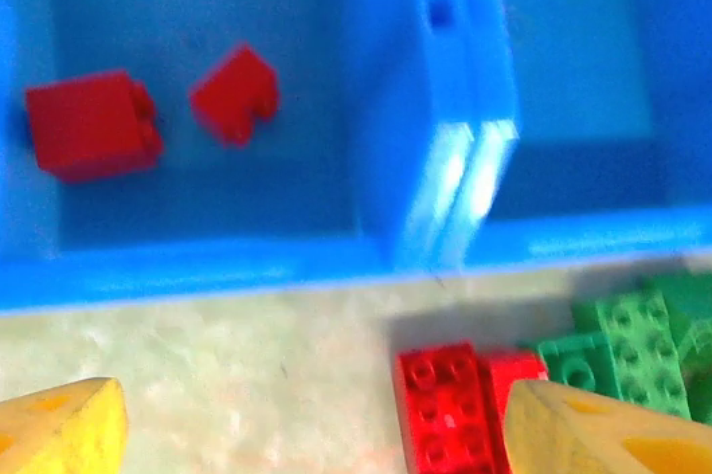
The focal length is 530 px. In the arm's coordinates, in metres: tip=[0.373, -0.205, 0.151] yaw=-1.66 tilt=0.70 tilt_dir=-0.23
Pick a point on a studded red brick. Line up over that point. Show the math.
Studded red brick: pixel (457, 423)
Going straight down, the gripper lands at: (279, 333)
Gap right in the picture ≈ 0.070 m
Gap up in the picture ≈ -0.034 m
Picture right, in the arm's axes = (cos(yaw), sin(yaw)) = (cos(-1.66), sin(-1.66)) = (-0.089, -0.996)
Picture up, in the arm's axes = (-sin(yaw), cos(yaw)) = (0.996, -0.089)
Move = gap right × picture right + gap up × picture up = 0.070 × (-0.089, -0.996) + (-0.034) × (0.996, -0.089) = (-0.040, -0.067) m
New position = tip + move = (0.373, -0.205) + (-0.040, -0.067) = (0.333, -0.272) m
Length of the move = √((-0.040)² + (-0.067)²) = 0.078 m
Lined up to begin with (within 0.02 m)? 0.078 ≥ 0.02, so no
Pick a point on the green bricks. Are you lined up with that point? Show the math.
Green bricks: pixel (638, 349)
Going straight down, the gripper lands at: (279, 333)
Gap right in the picture ≈ 0.147 m
Gap up in the picture ≈ -0.004 m
Picture right, in the arm's axes = (cos(yaw), sin(yaw)) = (cos(-1.66), sin(-1.66)) = (-0.089, -0.996)
Picture up, in the arm's axes = (-sin(yaw), cos(yaw)) = (0.996, -0.089)
Move = gap right × picture right + gap up × picture up = 0.147 × (-0.089, -0.996) + (-0.004) × (0.996, -0.089) = (-0.017, -0.146) m
New position = tip + move = (0.373, -0.205) + (-0.017, -0.146) = (0.356, -0.351) m
Length of the move = √((-0.017)² + (-0.146)²) = 0.147 m
Lined up (within 0.02 m)? 0.147 ≥ 0.02, so no
